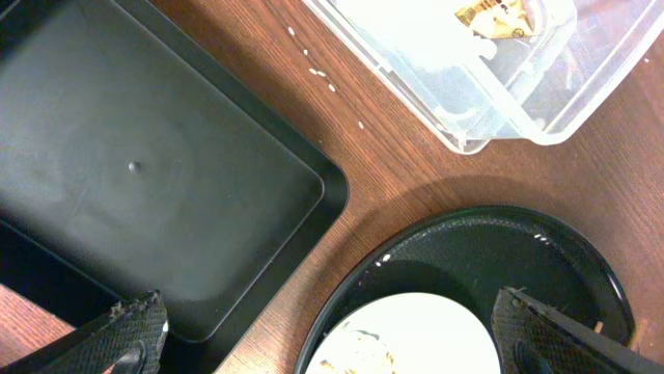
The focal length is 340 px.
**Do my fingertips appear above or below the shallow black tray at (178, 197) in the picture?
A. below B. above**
A.

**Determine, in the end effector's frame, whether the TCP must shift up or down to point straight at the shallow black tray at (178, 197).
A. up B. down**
B.

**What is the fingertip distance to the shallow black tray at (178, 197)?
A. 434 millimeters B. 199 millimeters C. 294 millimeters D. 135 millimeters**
B.

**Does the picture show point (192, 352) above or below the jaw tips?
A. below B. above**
A.

